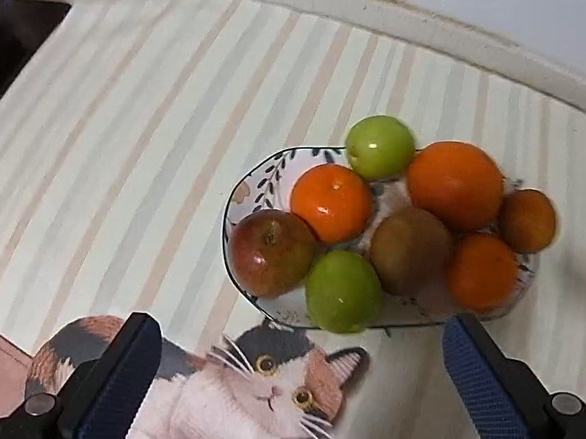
Input: Which side of the image would the patterned plate at (245, 183) move toward on its way to the back green apple, the left or the right?
Output: Right.
Input: Is the back green apple too wide for the robot's fingers, which open to 100 mm?
Output: No.
